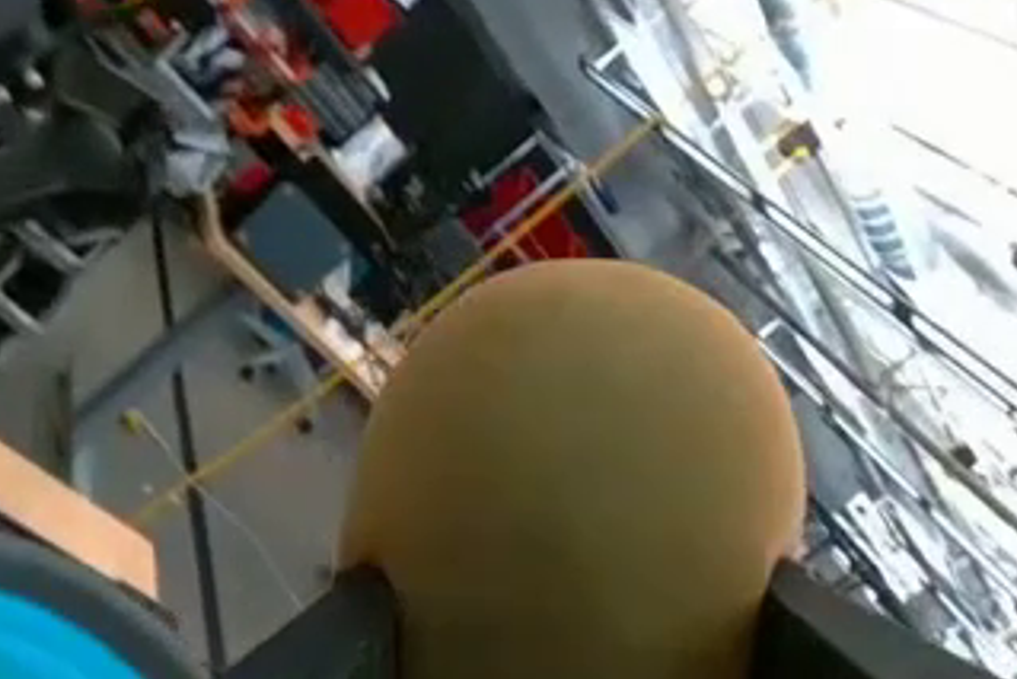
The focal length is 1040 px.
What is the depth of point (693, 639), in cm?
9.5
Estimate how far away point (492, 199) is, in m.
5.26
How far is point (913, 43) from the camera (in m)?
4.35
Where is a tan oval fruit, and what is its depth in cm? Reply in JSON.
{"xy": [581, 470], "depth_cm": 9.4}
